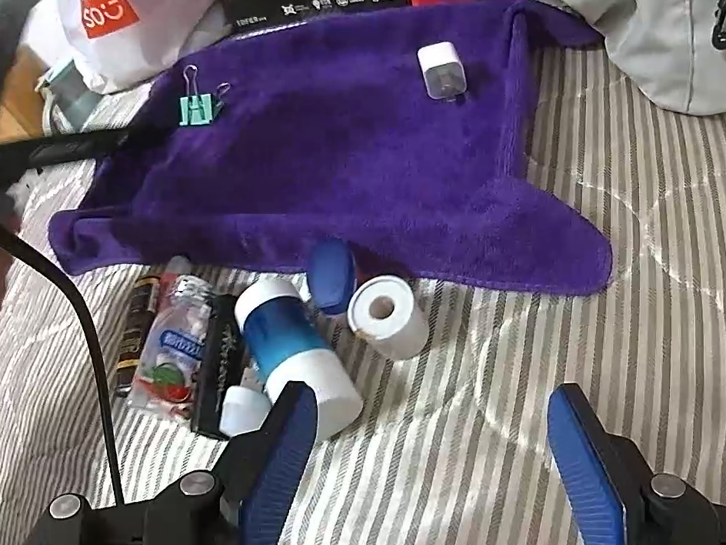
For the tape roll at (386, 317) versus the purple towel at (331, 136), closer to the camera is the tape roll.
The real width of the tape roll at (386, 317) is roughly 2.9cm.
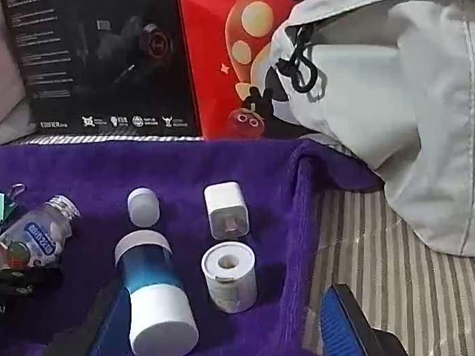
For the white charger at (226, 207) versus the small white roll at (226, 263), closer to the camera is the small white roll.
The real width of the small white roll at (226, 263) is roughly 2.7cm.
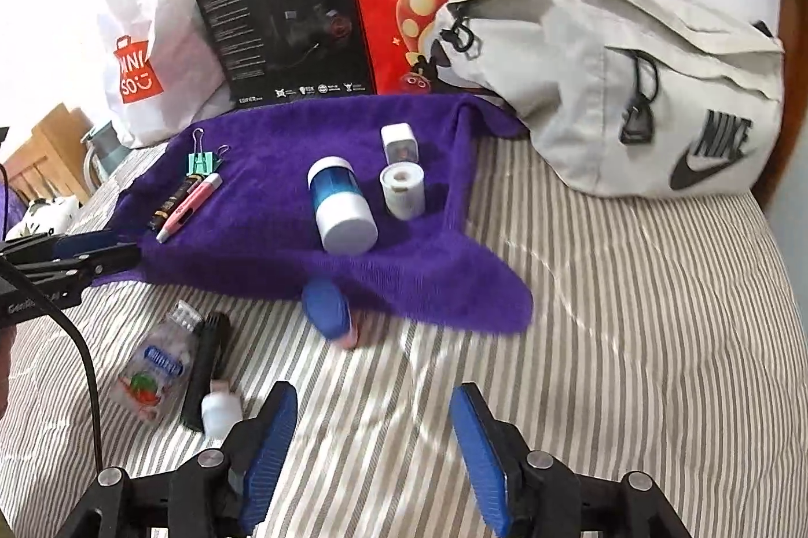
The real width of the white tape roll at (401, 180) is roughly 2.7cm.
